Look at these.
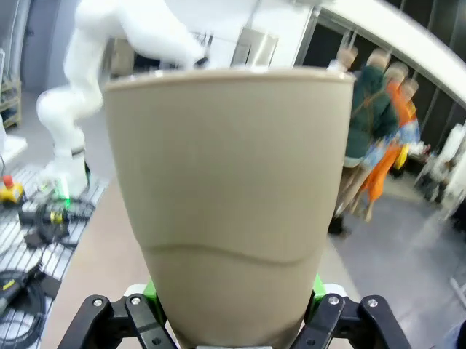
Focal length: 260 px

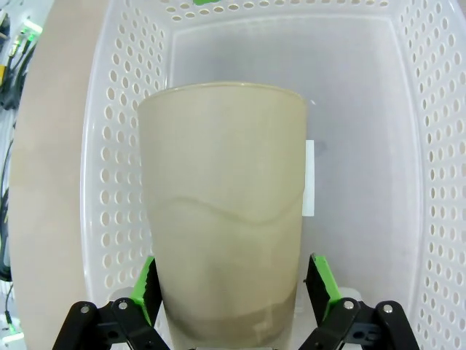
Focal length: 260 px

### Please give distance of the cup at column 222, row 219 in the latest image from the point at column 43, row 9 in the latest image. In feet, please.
2.2

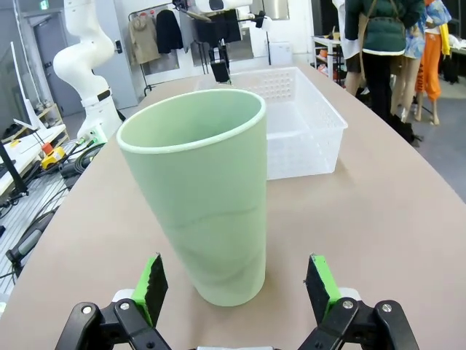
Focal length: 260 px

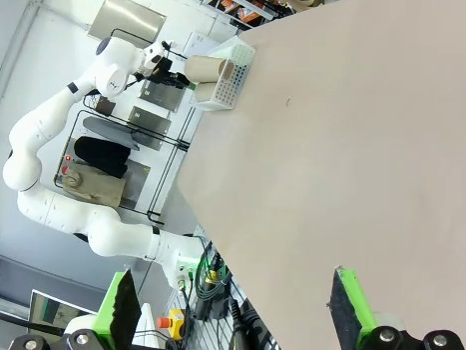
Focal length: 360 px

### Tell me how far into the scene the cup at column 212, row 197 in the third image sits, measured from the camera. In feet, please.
0.4

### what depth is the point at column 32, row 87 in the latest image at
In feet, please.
12.5

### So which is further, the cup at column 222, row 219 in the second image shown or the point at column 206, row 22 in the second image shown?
point at column 206, row 22 in the second image shown

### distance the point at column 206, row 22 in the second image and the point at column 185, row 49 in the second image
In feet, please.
0.1

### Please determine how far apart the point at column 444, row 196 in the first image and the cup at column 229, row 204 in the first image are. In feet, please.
19.4

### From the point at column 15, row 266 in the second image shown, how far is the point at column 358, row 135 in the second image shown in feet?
1.3

